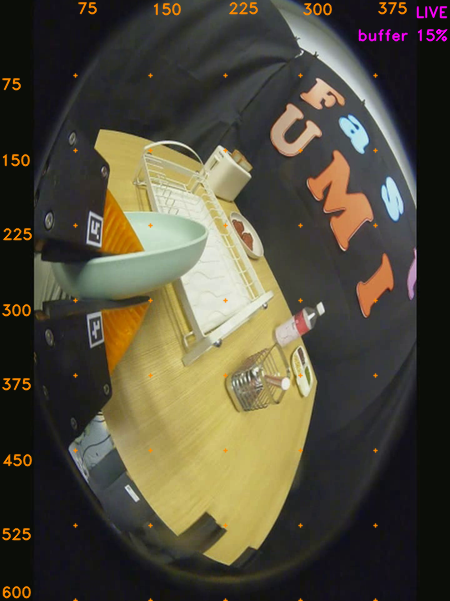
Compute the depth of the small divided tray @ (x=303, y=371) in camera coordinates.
About 0.566 m

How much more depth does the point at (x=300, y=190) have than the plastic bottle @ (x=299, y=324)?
About 0.110 m

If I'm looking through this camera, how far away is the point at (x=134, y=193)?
About 0.329 m

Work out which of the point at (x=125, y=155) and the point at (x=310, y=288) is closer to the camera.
The point at (x=125, y=155)

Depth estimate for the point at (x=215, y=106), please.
About 0.532 m

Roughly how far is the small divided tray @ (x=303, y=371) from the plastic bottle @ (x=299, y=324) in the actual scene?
About 0.212 m

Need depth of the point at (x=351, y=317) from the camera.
About 0.631 m

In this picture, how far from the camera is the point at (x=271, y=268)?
About 0.763 m

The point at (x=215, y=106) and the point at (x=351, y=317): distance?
About 1.225 m

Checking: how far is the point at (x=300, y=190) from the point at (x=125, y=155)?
About 0.677 m

